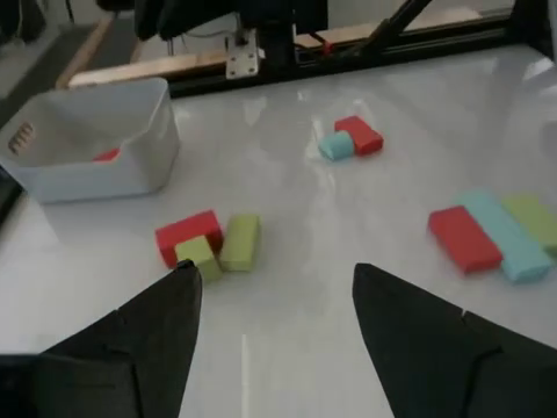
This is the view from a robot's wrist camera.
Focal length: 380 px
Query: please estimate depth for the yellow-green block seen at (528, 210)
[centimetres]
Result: 33 centimetres
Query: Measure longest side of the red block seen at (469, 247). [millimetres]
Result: 63 millimetres
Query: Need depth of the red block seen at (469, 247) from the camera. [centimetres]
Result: 31 centimetres
